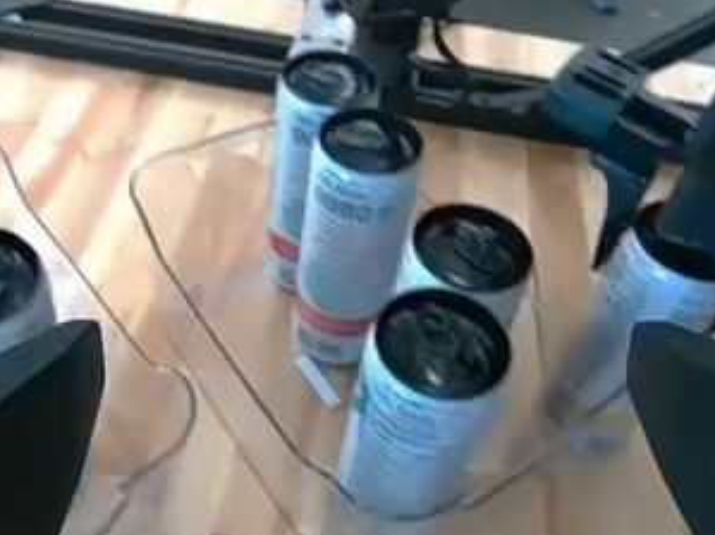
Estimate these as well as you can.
range to the spot at pixel (551, 464):
46 cm
the spot at pixel (709, 359) observed depth:
9 cm
the spot at pixel (249, 400) distance from lens:
46 cm
the spot at pixel (89, 53) / the spot at pixel (249, 400) distance:
39 cm
lens-to-spot at pixel (178, 476) distance:
42 cm
